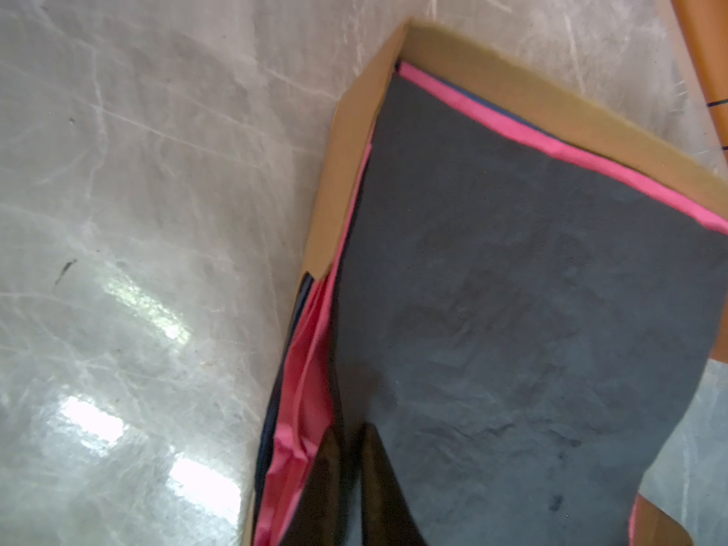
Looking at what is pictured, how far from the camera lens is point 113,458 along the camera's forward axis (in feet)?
0.373

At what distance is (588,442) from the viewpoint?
142 millimetres

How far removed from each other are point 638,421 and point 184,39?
0.771 ft

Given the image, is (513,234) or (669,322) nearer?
(513,234)

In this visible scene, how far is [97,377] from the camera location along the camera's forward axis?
10.7 cm

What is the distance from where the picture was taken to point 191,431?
0.396 feet

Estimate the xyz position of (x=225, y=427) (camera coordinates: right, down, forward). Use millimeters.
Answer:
(-57, 59, 125)

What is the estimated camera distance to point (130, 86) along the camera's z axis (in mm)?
97

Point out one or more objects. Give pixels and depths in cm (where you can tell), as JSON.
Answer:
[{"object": "cardboard box", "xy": [540, 100]}, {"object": "black napkin", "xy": [540, 306], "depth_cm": 12.5}]

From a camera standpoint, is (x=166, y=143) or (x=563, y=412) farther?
(x=563, y=412)

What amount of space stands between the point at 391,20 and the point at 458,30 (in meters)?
0.032

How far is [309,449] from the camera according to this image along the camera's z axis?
81mm

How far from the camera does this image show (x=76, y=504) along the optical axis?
11.2 centimetres

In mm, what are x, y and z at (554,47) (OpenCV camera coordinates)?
(91, -102, 149)

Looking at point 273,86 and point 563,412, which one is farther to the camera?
point 563,412

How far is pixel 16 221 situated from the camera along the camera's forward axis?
0.305 ft

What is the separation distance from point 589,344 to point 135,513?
0.196 metres

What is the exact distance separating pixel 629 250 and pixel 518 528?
124 mm
